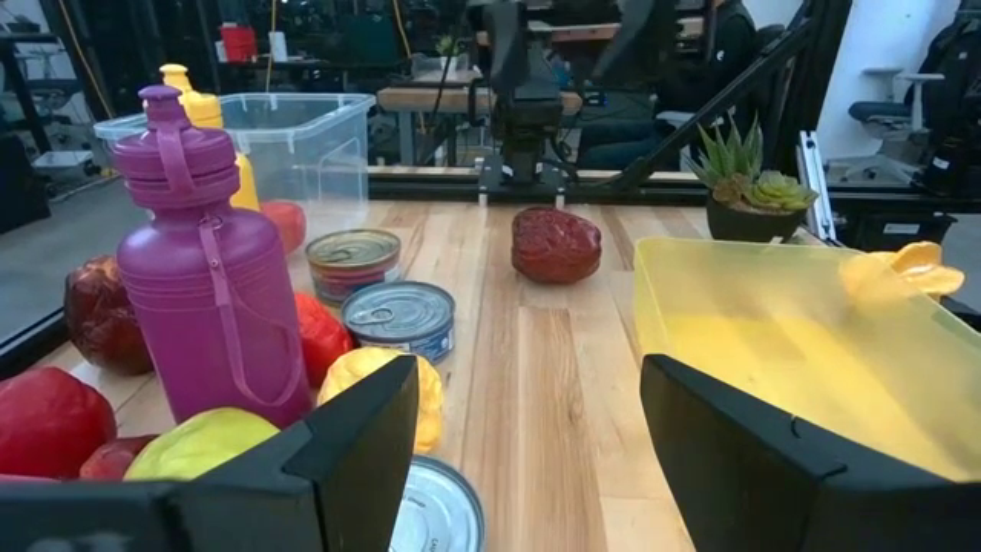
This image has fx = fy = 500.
Camera's-eye view: which sideways move, left or right, would risk hitting the yellow squeeze bottle at (x=203, y=106)?
a. left b. right
=> a
If someone wants the gripper to back off from the yellow squeeze bottle at (x=203, y=106), which way, left or right, should they move it in the camera's view?
a. left b. right
=> b
If the purple bottle at (x=203, y=261) and the yellow squeeze bottle at (x=203, y=106) swapped places, would the purple bottle at (x=203, y=261) end up farther from the camera than it is now?
a. no b. yes
=> b
If I crop the image to keep only what lies right of the gripper, will the purple bottle at (x=203, y=261) still be in the crop?
a. yes b. no
=> b
